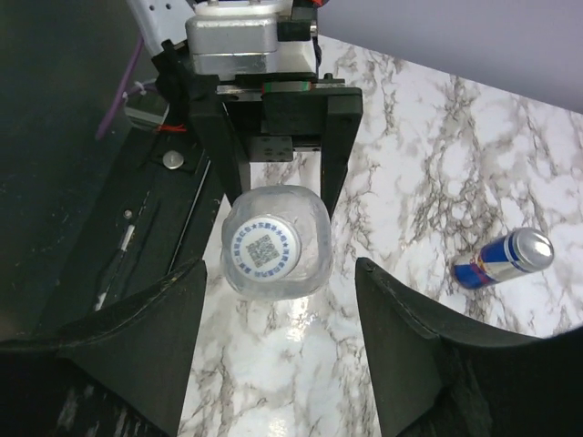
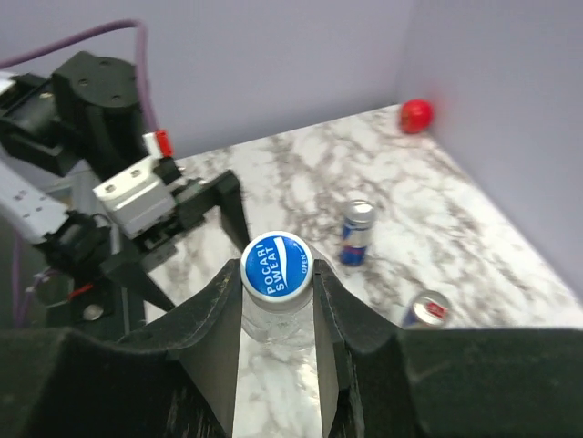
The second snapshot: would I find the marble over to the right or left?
right
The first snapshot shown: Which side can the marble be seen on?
right
